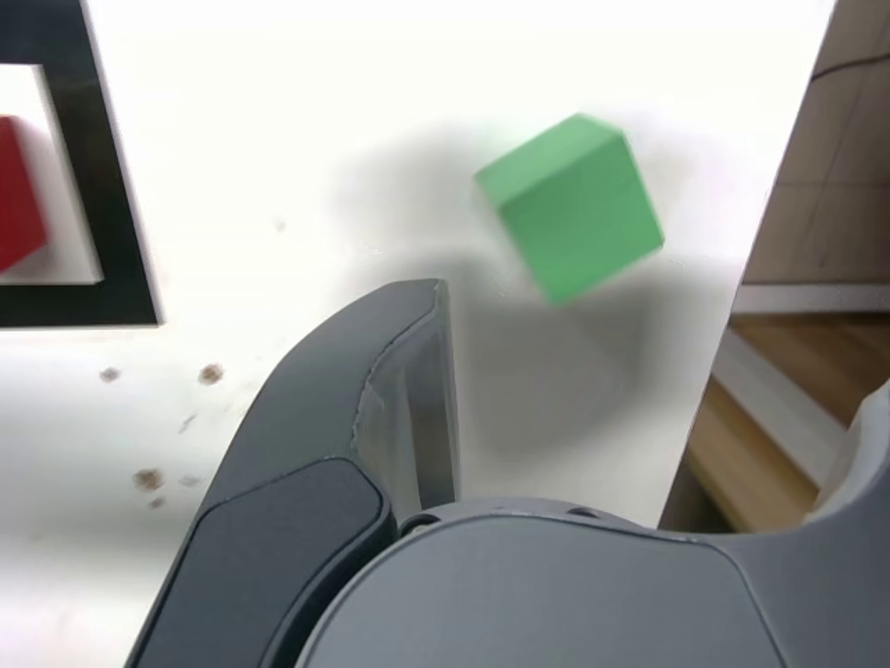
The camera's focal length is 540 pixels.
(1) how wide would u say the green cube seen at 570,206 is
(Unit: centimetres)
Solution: 4.0 centimetres
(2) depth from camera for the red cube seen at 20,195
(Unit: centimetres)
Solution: 16.9 centimetres
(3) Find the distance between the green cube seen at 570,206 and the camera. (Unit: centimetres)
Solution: 15.5 centimetres
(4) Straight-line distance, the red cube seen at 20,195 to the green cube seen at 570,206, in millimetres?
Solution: 170 millimetres
